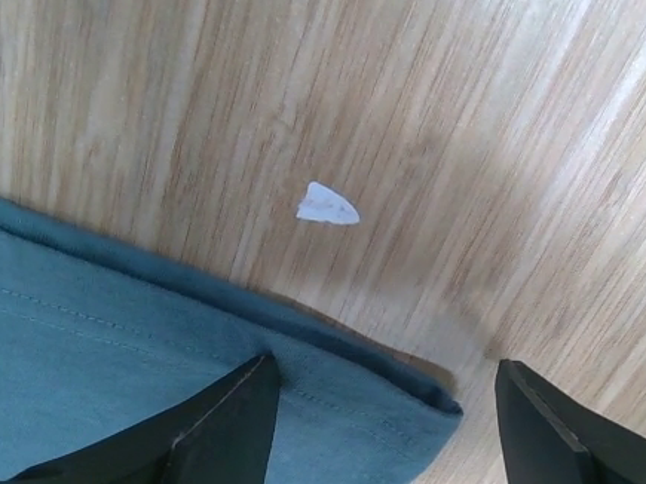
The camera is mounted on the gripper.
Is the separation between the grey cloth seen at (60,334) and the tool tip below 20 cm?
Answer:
Yes
